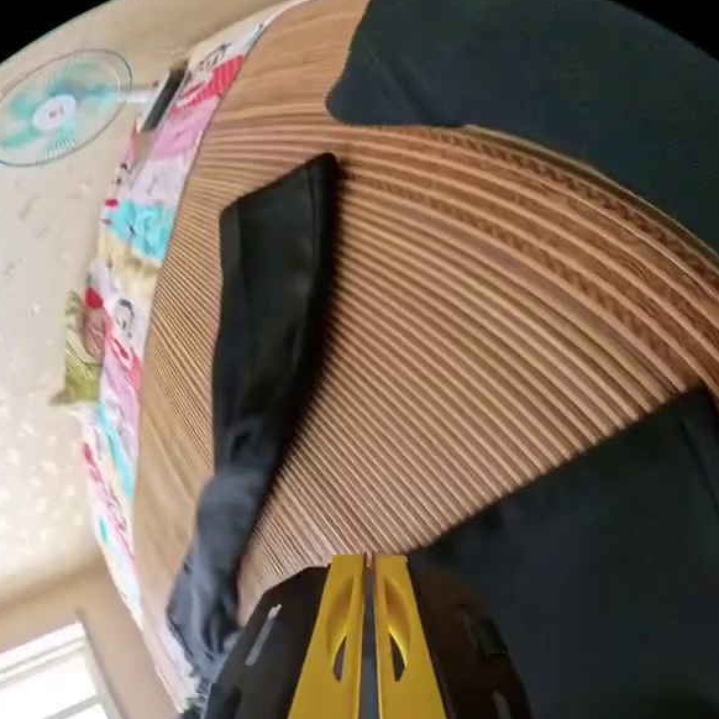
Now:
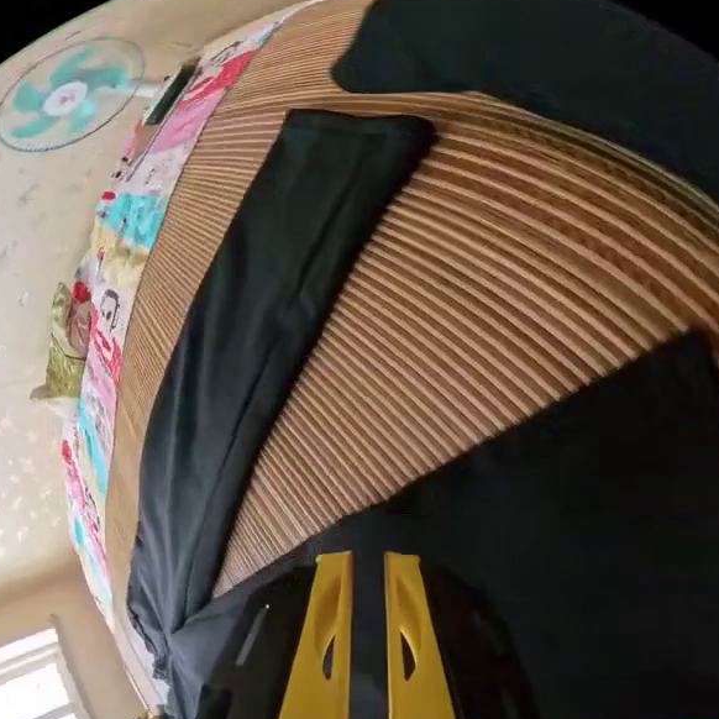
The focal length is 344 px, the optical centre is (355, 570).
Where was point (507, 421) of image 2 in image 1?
[524, 476]
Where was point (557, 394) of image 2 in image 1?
[567, 453]
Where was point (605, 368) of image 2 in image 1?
[610, 428]
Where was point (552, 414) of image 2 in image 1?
[565, 473]
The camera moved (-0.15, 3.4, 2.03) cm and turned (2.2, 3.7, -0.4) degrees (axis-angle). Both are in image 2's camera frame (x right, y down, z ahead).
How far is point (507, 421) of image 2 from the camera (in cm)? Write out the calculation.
Same point in image 1: (524, 476)
Lens distortion: too large to triangulate
Depth by eye ≈ 17.5 cm
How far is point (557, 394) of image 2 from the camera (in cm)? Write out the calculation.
Same point in image 1: (567, 453)
Lens distortion: too large to triangulate
Depth by eye ≈ 15.3 cm
